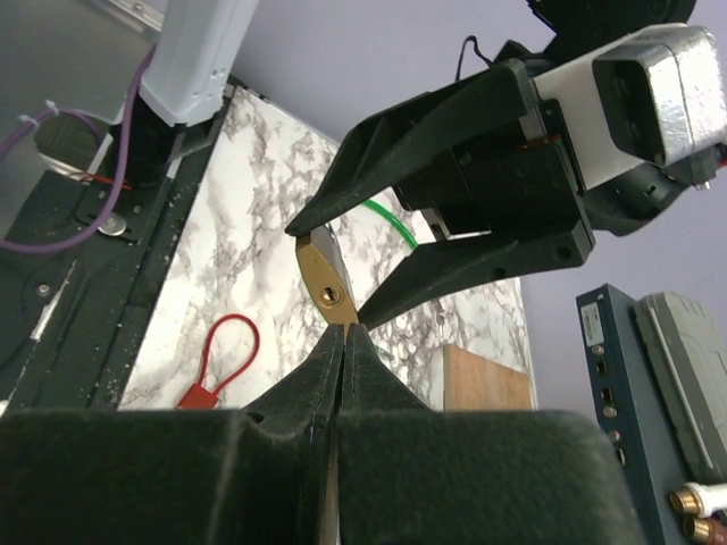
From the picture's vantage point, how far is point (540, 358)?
2.999 ft

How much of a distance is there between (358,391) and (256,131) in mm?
682

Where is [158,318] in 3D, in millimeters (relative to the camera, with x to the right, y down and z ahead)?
(-233, 49, 498)

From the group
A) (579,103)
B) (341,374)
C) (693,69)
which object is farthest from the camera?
(579,103)

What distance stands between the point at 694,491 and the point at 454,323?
0.453m

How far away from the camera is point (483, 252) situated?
22.4 cm

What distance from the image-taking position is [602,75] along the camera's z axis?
174 millimetres

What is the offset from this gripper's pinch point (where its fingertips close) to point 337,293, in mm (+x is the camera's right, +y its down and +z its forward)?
(-7, -11, 62)

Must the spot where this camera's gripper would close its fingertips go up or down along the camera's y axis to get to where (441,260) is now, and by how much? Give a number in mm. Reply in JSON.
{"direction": "up", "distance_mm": 27}

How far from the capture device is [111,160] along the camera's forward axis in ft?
1.713

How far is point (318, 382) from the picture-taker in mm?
94

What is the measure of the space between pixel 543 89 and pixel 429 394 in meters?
0.578

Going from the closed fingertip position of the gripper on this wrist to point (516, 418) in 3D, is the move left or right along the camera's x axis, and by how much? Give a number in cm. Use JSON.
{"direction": "right", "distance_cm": 1.7}

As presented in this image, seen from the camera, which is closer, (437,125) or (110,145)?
(437,125)

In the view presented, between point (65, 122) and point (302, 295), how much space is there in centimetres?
35.4

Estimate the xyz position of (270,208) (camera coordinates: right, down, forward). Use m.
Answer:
(-0.141, -0.098, 0.657)

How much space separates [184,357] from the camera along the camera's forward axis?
19.65 inches

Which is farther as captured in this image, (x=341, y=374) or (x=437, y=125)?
(x=437, y=125)

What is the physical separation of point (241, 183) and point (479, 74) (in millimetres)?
514

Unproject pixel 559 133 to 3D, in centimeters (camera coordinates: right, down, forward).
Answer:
(8.8, -6.4, 20.1)

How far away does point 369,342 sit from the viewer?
0.123m

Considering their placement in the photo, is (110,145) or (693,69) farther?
(110,145)

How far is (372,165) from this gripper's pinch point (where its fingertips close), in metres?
0.101

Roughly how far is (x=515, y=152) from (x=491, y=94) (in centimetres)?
3.6

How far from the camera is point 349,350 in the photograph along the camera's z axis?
115mm

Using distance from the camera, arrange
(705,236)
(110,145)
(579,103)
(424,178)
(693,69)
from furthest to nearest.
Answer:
1. (705,236)
2. (110,145)
3. (424,178)
4. (579,103)
5. (693,69)

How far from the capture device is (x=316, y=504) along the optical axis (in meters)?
0.061
